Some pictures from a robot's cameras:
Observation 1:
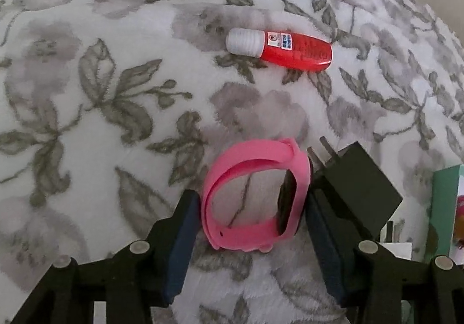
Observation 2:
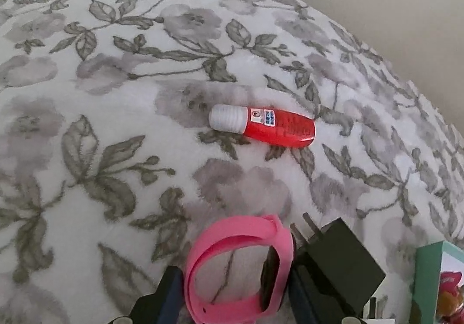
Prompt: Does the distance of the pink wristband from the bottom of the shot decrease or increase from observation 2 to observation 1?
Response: increase

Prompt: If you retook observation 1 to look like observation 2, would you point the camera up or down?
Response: up

